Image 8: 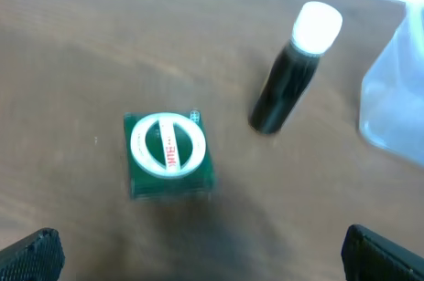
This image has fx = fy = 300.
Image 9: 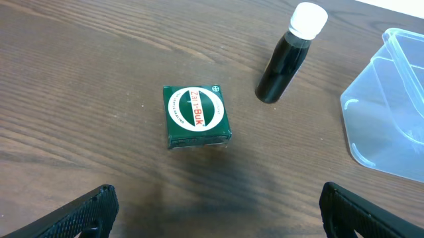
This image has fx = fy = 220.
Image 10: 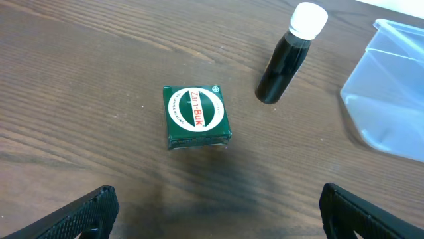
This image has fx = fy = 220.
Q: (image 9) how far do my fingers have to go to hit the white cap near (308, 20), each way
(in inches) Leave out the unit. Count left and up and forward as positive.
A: -3.4, 2.7, 5.6
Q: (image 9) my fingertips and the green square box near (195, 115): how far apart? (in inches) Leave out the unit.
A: 4.8
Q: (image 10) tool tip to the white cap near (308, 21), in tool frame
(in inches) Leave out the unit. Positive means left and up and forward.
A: -3.4, 2.7, 5.6
